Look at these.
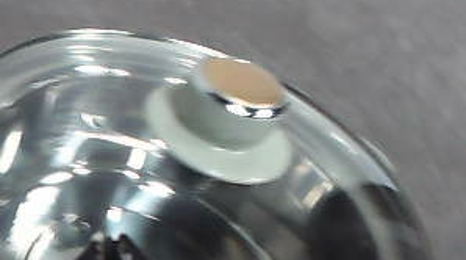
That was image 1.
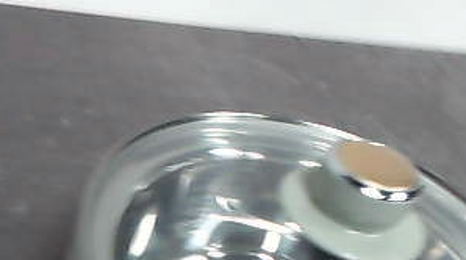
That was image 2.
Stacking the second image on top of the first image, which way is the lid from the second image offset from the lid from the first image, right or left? right
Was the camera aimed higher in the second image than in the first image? yes
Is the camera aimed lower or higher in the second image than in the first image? higher
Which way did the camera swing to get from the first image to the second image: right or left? left
